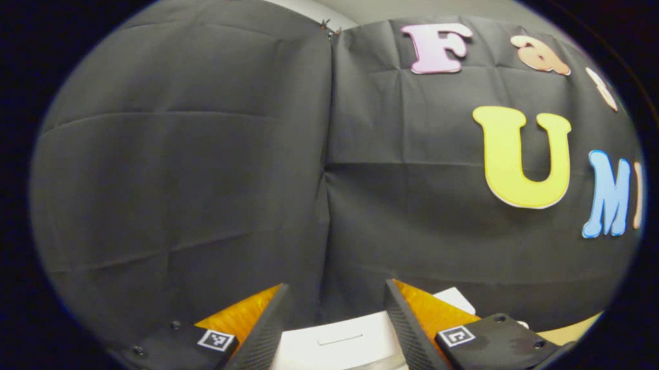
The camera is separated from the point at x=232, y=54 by 19.1 inches.
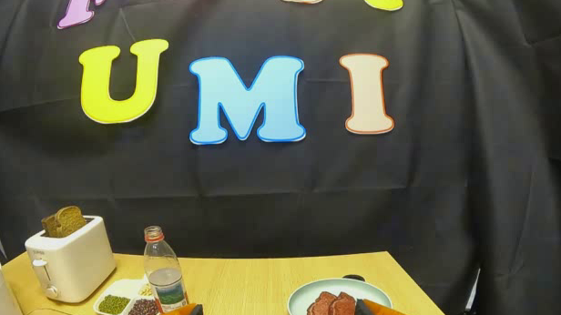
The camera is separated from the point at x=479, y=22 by 29.1 inches.
